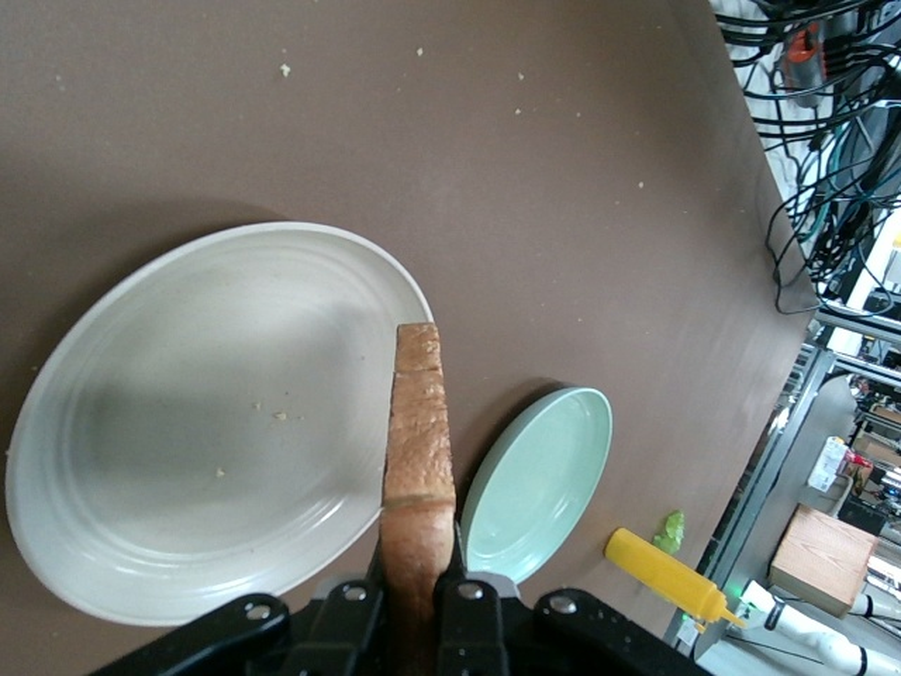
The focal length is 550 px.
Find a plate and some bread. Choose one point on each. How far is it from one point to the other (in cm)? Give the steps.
Plate: pixel (202, 433), depth ≈ 23.7 cm
Bread: pixel (417, 492), depth ≈ 13.0 cm
Difference in the image plane ≈ 10.2 cm
Depth difference = 23.7 - 13.0 = 10.7 cm
Total distance = sqrt(difference in the image plane^2 + depth difference^2) = sqrt(10.2^2 + 10.7^2) = 14.8 cm
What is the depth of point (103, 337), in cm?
19.6
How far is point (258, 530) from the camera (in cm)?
27.8
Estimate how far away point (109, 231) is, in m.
0.199
